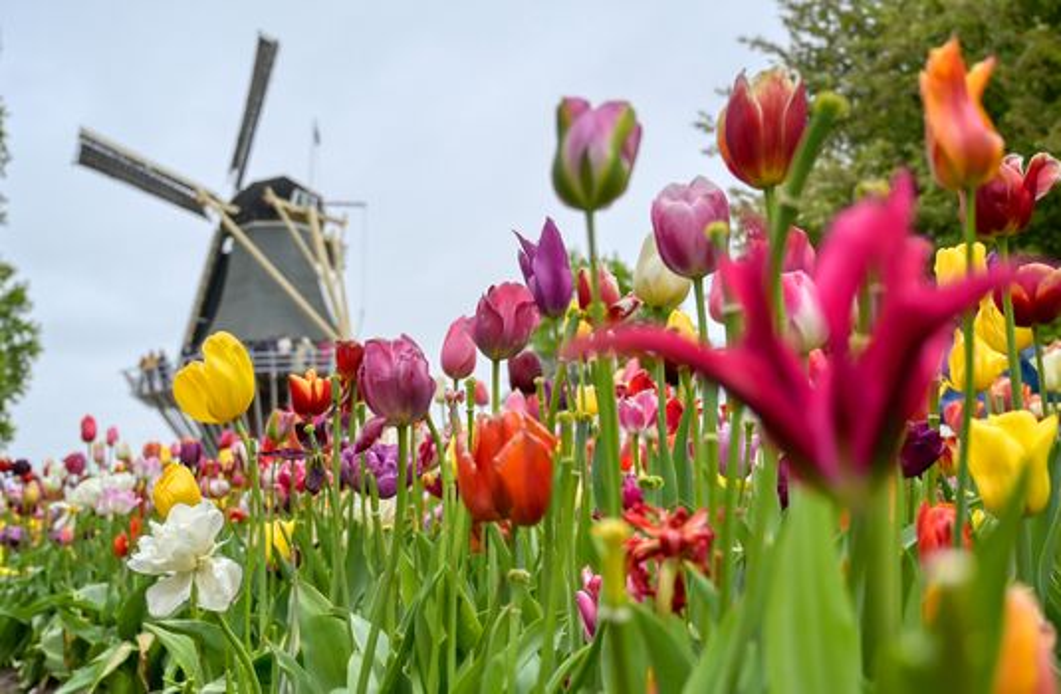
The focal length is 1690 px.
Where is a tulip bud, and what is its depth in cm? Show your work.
Position in the image: (762, 125)
Endpoints: (746, 183), (778, 68)
Span in the image = √((778 - 746)² + (183 - 68)²) = 119 px
Physical span ≈ 6.2 cm
Distance from the camera = focal length × physical span / span in the image = 1690 × 6.2 / 119 = 88.1 cm
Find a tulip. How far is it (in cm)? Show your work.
Position in the image: (869, 367)
Endpoints: (568, 351), (1000, 268)
Span in the image = √((1000 - 568)² + (351 - 268)²) = 440 px
Physical span ≈ 14.8 cm
Distance from the camera = focal length × physical span / span in the image = 1690 × 14.8 / 440 = 56.8 cm
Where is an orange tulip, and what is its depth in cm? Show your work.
Position in the image: (958, 119)
Endpoints: (946, 42), (968, 187)
Span in the image = √((968 - 946)² + (187 - 42)²) = 147 px
Physical span ≈ 6.3 cm
Distance from the camera = focal length × physical span / span in the image = 1690 × 6.3 / 147 = 72.4 cm
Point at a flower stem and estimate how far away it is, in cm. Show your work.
Position in the image: (970, 379)
Endpoints: (958, 546), (974, 189)
Span in the image = √((974 - 958)² + (546 - 189)²) = 357 px
Physical span ≈ 19.1 cm
Distance from the camera = focal length × physical span / span in the image = 1690 × 19.1 / 357 = 90.4 cm
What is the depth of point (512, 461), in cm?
87.3
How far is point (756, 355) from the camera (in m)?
0.57
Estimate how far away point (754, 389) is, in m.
0.57
